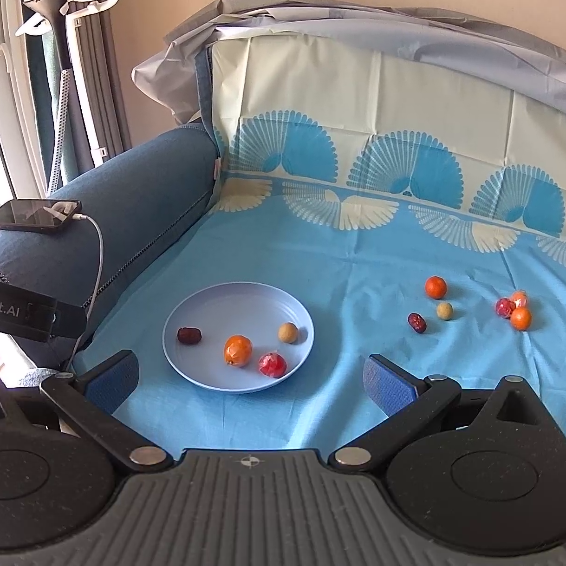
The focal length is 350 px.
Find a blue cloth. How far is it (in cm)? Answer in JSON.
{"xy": [347, 418], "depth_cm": 35.1}
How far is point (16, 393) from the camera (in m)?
0.08
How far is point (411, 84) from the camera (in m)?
0.61
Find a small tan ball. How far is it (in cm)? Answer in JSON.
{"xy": [288, 332], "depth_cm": 44.1}
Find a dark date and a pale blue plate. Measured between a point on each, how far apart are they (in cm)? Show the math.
Dark date: pixel (416, 322), depth ≈ 44.4 cm
Pale blue plate: pixel (207, 306), depth ≈ 50.2 cm
Gap across the image ≈ 29.4 cm
Depth gap = 50.2 - 44.4 = 5.8 cm
Distance = √(gap across the image² + depth gap²) = √(29.4² + 5.8²) = 30.0 cm
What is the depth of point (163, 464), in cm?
5.6
